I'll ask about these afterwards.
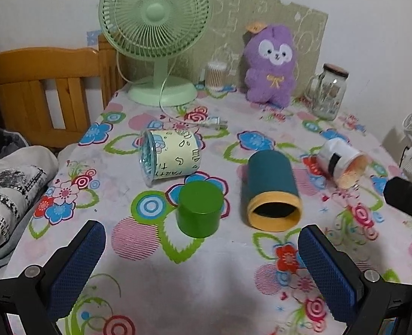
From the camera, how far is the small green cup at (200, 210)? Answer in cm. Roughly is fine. 24
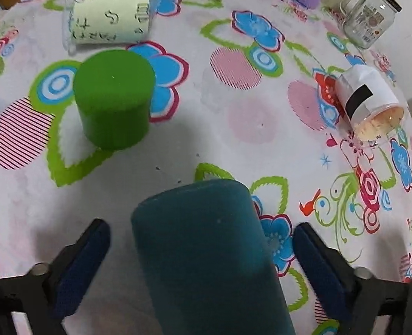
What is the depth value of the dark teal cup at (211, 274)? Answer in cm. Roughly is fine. 9
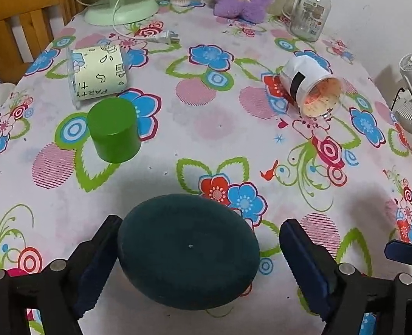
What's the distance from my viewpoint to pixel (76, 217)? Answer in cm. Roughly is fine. 19
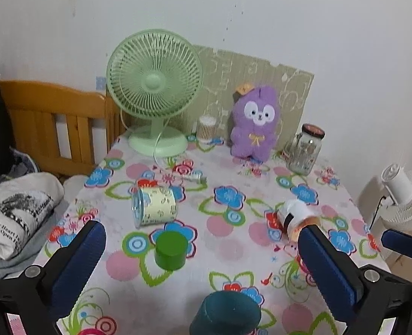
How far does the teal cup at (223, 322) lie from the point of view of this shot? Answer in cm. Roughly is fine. 19
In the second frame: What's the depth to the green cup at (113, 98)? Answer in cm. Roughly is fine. 11
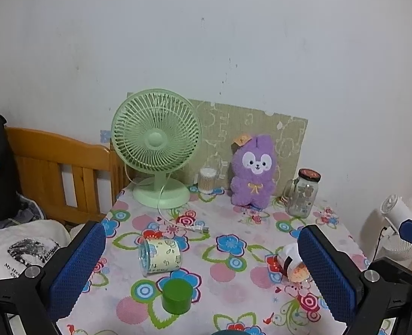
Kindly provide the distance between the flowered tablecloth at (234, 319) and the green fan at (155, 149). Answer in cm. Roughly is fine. 40
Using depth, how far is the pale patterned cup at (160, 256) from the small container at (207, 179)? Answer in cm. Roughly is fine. 38
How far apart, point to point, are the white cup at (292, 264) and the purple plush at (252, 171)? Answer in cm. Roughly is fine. 32
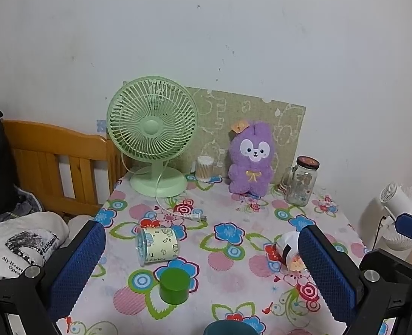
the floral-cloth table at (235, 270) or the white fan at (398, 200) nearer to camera floral-cloth table
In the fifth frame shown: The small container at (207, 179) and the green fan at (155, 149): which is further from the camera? small container
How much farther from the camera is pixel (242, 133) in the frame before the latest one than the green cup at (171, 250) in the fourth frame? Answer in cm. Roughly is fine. 41
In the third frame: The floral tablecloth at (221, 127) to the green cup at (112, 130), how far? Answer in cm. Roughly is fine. 13
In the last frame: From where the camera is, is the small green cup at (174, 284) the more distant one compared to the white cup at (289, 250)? no
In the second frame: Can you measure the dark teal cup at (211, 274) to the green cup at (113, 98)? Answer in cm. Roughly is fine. 10
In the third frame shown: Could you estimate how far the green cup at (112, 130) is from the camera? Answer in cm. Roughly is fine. 20
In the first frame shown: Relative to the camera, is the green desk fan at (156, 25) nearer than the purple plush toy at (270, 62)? yes
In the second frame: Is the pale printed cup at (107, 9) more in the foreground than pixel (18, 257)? no
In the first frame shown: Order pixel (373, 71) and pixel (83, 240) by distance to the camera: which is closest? pixel (83, 240)
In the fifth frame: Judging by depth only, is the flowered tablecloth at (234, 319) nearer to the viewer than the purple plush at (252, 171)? yes
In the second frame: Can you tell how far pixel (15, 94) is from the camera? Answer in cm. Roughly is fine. 14
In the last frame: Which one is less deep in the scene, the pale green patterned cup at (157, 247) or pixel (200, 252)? pale green patterned cup at (157, 247)
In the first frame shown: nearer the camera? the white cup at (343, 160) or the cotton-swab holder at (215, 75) white cup
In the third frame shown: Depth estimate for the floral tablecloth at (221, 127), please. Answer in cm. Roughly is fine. 27
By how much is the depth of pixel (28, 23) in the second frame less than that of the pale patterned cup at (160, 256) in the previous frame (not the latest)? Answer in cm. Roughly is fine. 24
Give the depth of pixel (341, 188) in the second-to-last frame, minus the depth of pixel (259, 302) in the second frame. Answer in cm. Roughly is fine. 72
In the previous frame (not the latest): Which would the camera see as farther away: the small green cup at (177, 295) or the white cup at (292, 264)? white cup
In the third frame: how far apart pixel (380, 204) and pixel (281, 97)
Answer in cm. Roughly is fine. 21
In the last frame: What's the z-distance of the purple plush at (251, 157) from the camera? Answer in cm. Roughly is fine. 68
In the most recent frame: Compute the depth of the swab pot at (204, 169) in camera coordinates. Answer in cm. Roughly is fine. 74
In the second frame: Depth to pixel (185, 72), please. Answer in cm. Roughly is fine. 19
